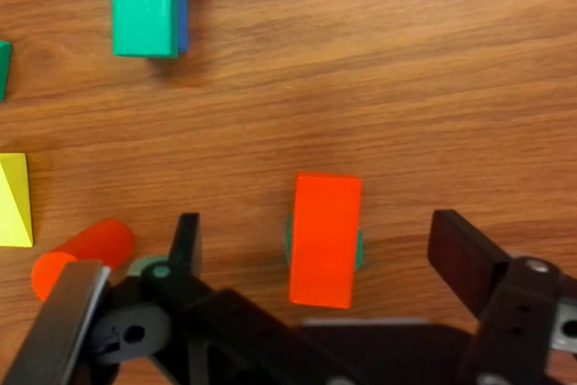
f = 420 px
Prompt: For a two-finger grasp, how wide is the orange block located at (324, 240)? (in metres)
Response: 0.028

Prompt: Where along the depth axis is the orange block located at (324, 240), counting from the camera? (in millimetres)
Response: 191

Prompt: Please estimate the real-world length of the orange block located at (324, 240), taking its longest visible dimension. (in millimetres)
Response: 61

